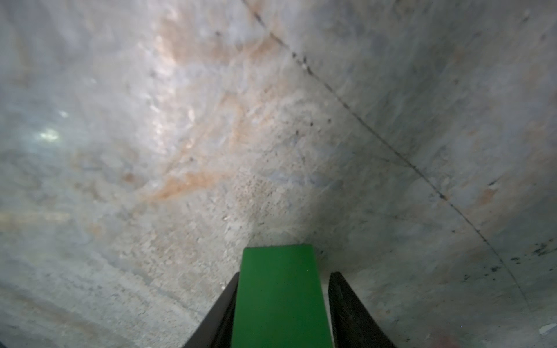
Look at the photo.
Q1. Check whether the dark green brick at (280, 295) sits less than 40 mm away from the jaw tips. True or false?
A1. True

